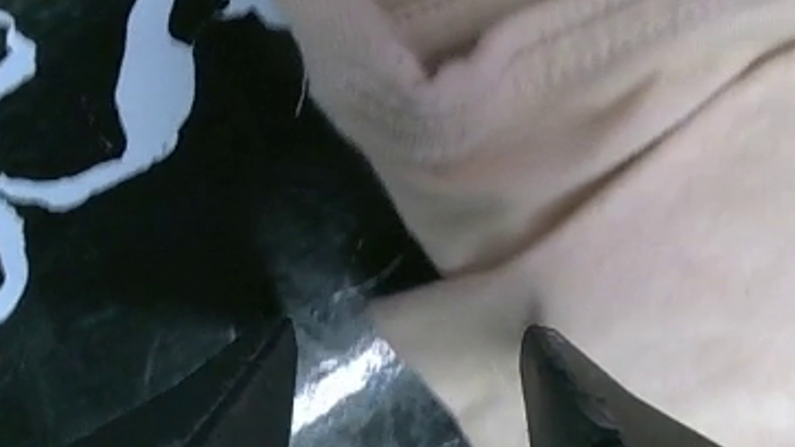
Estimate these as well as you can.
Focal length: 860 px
If someone looks at this photo as it is, which side, left or right, should they search for the cloth seen at (793,167)?
right

Would the part of the cloth seen at (793,167) be in the half of this photo touching the neighbouring image if the neighbour went on the right?
yes

